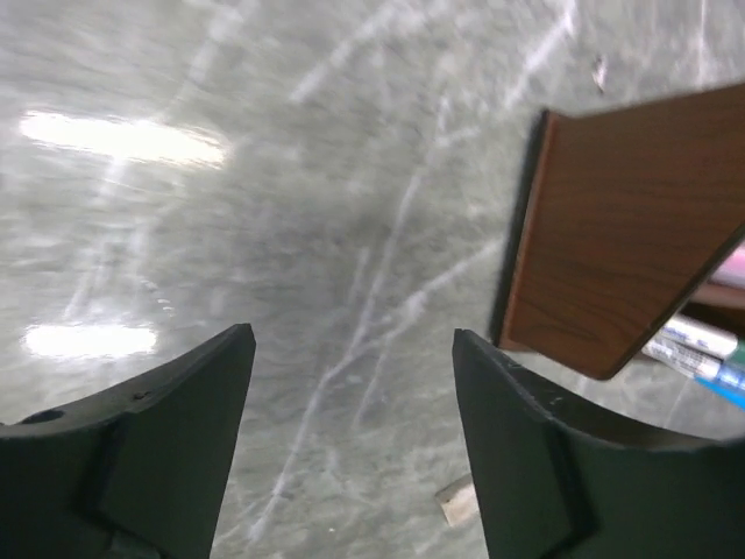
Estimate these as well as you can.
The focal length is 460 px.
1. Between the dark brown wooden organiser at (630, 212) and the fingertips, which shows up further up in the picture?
the dark brown wooden organiser at (630, 212)
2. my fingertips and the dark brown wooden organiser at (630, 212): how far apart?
around 142 mm
